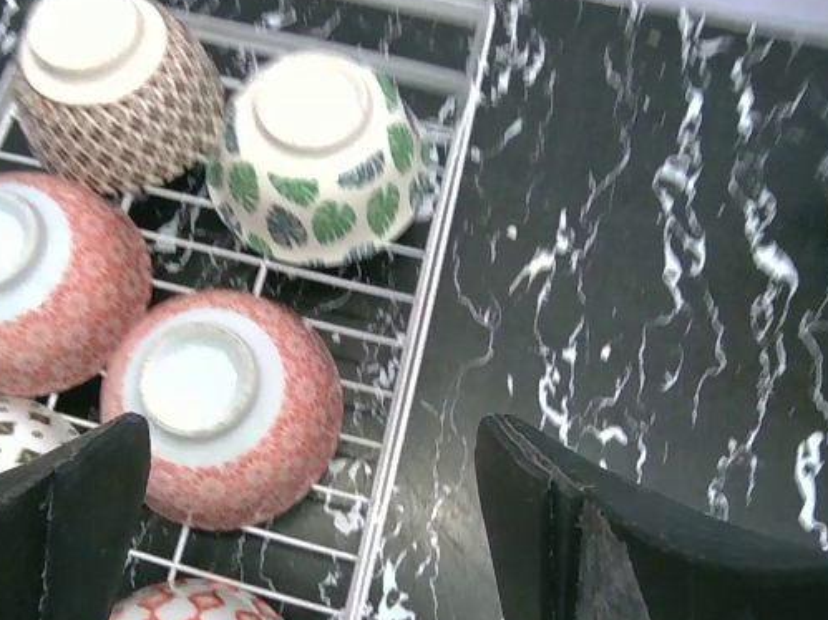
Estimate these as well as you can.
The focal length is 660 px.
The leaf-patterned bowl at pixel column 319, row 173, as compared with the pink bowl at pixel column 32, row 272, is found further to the right in the image.
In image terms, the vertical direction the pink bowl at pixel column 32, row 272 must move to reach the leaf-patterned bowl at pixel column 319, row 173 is up.
